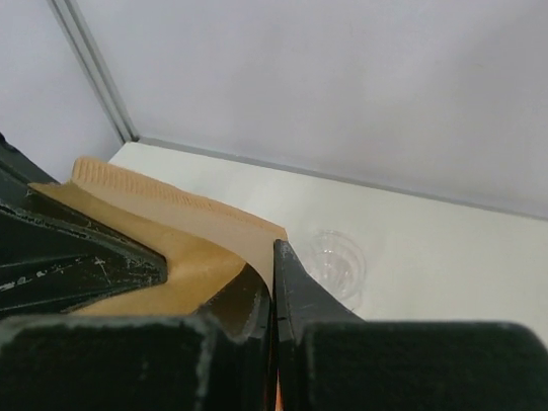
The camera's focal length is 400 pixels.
the depth at the spot at (257, 331)? Roughly is fine. Reply in plain English. Answer: Depth: 71 mm.
Let me know whether the spot at (445, 167) is farther from the camera than 1200 mm. Answer: No.
how far is the spot at (445, 167) from the spot at (340, 197) in real life
Roughly is fine. Reply in plain English. Answer: 167 mm
please estimate depth for the spot at (438, 114)
Roughly is fine. Reply in plain English. Answer: Around 539 mm.
Estimate depth: the spot at (95, 273). Roughly is fine. Reply in plain English. Answer: The spot at (95, 273) sits about 154 mm away.
How far is the spot at (326, 94) from where the picture was taken? Roughly is fine. Reply in plain English. Answer: Roughly 590 mm from the viewpoint.
Estimate how far from the lens the spot at (395, 182) is. Roughly is fine. Reply in plain English. Answer: About 662 mm from the camera.
